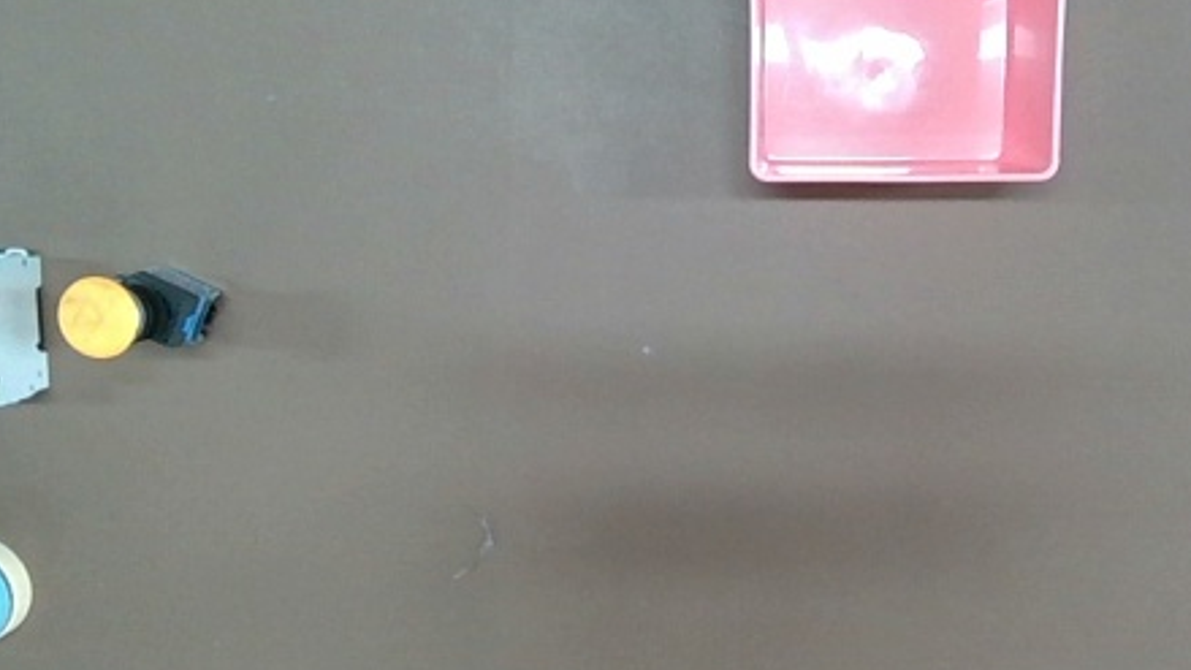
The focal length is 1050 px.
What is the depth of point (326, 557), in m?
0.594
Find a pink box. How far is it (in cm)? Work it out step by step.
Location: (907, 55)
Edges: (752, 58), (1059, 58)
Size in pixels = 1059 - 752 = 307 px
Physical size ≈ 14.9 cm
Distance from the camera = focal length × physical size / size in pixels = 1050 × 14.9 / 307 = 51.0 cm
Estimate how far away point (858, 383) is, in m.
0.577
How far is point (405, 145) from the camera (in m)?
0.554
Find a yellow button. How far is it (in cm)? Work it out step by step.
Location: (99, 307)
Edges: (69, 288), (129, 347)
Size in pixels = √((129 - 69)² + (347 - 288)²) = 84 px
Physical size ≈ 3.9 cm
Distance from the camera = focal length × physical size / size in pixels = 1050 × 3.9 / 84 = 48.8 cm
